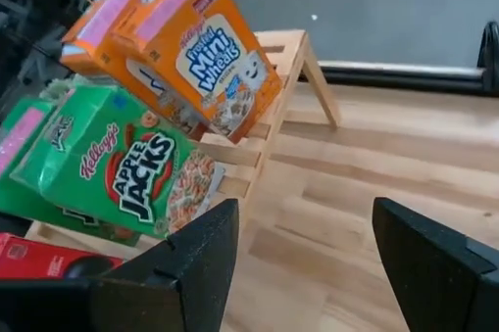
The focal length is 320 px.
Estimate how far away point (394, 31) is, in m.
1.585
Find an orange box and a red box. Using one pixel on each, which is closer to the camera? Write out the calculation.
Orange box: pixel (185, 31), depth ~ 20.3 cm
Red box: pixel (0, 255), depth ~ 15.4 cm
Compare the depths: 15.4 < 20.3
Answer: red box
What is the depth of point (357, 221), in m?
0.386
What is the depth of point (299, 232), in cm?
40.9
